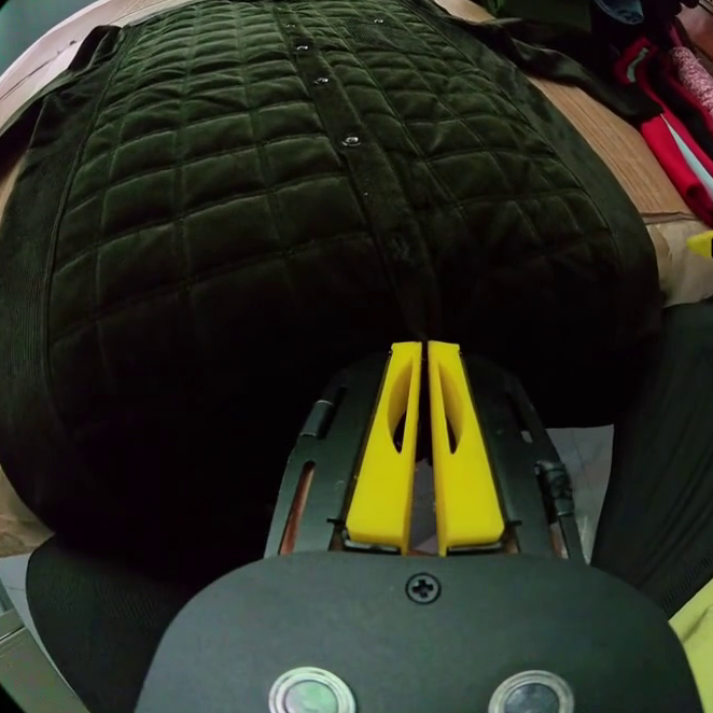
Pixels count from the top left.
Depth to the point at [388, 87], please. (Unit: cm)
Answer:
It's 19.0 centimetres away.
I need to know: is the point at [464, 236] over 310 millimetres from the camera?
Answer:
no
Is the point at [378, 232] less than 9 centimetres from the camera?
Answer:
no
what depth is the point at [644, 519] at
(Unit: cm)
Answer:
Estimated at 15.2 centimetres.
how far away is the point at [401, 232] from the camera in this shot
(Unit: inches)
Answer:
Looks like 5.9 inches.
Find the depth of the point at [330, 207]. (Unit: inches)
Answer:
I'd estimate 5.9 inches.
